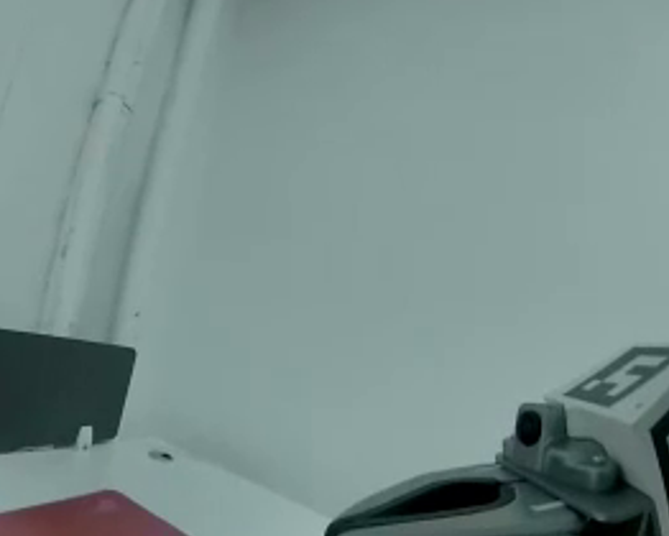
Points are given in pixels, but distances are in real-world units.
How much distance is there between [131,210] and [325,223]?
48.4 cm

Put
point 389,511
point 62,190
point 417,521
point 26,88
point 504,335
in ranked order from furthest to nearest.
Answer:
1. point 504,335
2. point 62,190
3. point 26,88
4. point 389,511
5. point 417,521

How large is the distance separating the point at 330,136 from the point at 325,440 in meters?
0.756

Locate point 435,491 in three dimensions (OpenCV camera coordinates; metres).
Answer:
(0.060, 0.107, 0.188)

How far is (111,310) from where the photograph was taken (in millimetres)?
860

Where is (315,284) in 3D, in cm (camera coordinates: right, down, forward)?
(-4.4, 3.9, 97.4)

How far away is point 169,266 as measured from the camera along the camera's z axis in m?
1.028

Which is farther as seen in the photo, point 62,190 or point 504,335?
point 504,335

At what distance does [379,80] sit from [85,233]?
83.7 centimetres

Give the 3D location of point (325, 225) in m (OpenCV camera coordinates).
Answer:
(-0.020, -0.102, 1.012)

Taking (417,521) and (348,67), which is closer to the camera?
(417,521)

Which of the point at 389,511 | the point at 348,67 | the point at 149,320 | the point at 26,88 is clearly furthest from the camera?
the point at 348,67

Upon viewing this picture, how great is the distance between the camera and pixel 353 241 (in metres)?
0.985

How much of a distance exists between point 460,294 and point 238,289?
523mm

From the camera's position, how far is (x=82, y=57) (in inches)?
29.75

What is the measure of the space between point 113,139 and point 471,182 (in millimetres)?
785

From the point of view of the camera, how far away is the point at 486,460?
31.09 inches

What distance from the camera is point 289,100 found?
114.2cm

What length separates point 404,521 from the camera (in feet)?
0.487

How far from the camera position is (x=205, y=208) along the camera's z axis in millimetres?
1105

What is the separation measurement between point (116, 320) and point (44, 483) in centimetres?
46.3

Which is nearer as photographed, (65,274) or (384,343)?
(65,274)

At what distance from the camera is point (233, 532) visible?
549 mm
